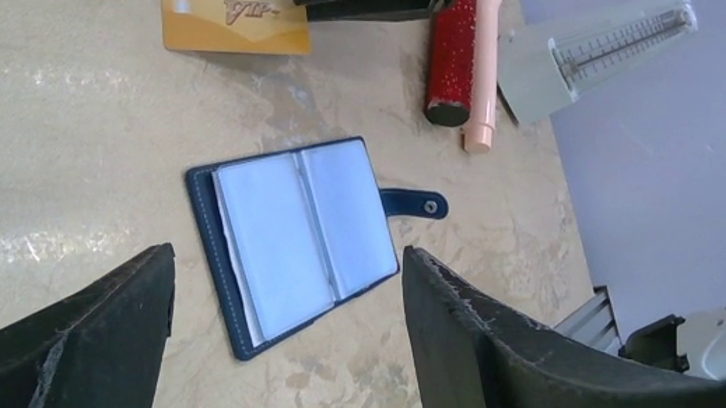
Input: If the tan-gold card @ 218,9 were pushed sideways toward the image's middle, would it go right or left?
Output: right
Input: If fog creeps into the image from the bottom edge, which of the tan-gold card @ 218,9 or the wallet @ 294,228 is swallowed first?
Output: the wallet
